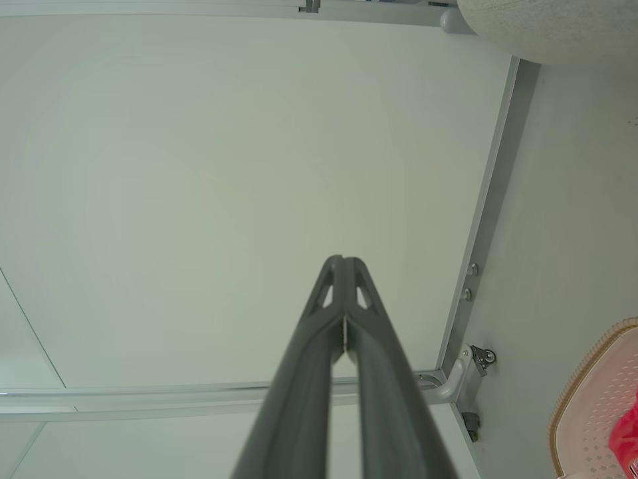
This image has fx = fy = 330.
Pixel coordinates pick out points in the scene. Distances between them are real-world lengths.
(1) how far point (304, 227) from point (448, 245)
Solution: Roughly 35.6 centimetres.
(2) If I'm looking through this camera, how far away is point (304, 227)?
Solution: Roughly 75.8 centimetres.
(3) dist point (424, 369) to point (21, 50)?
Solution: Roughly 121.1 centimetres.
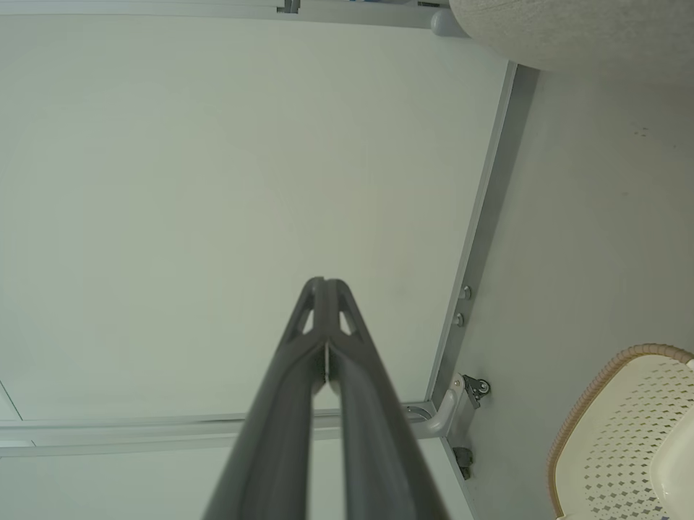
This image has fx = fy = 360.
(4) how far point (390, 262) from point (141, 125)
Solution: Roughly 56.3 centimetres.
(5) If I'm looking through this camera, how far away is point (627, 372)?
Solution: Roughly 36.9 centimetres.
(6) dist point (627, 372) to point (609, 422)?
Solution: Roughly 7.9 centimetres.
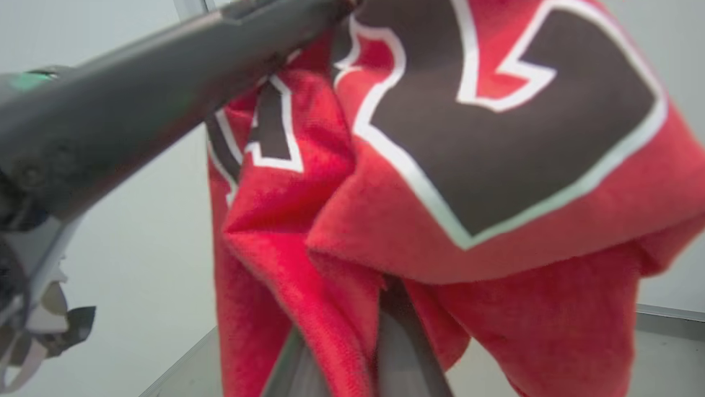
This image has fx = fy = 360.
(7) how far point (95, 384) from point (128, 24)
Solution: Roughly 60.6 centimetres.
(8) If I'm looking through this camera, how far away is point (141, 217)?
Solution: Roughly 60.4 centimetres.
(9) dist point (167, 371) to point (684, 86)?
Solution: Roughly 94.0 centimetres.
